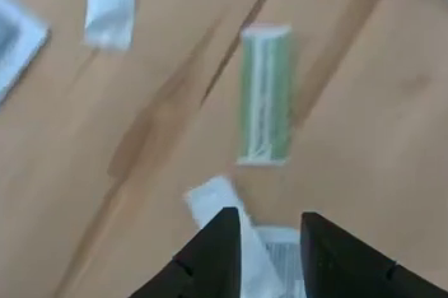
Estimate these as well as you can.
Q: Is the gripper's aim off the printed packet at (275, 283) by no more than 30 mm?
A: No
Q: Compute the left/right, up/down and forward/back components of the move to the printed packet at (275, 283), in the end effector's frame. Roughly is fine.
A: Right 7 mm, down 63 mm, forward 60 mm
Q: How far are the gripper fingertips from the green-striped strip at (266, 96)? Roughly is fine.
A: 91 mm
